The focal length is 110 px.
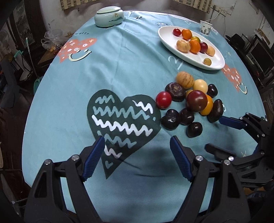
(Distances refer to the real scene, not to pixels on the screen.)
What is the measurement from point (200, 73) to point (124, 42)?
243 mm

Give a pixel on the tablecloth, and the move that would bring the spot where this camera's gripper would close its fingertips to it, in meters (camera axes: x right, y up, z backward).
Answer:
(120, 68), offset (-0.039, 0.127, -0.099)

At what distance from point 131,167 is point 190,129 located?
11.8cm

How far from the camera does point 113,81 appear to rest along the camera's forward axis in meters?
0.212

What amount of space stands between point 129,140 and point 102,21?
1.493 feet

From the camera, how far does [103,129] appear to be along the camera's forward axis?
6.80 inches

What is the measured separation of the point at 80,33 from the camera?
12.13 inches

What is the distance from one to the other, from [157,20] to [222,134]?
561mm

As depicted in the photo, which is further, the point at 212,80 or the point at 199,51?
the point at 199,51

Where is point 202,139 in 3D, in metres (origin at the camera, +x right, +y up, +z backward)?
(0.128, -0.060, -0.170)

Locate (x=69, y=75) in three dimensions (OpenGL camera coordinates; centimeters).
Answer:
(-17.2, 8.5, -21.8)

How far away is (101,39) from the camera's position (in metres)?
0.286

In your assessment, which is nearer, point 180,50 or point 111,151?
point 111,151

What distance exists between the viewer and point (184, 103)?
7.90 inches

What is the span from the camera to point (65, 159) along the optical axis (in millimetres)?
144

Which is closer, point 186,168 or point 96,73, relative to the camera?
point 186,168

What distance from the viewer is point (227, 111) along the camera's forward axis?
0.657 feet

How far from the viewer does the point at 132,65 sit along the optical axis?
237 millimetres
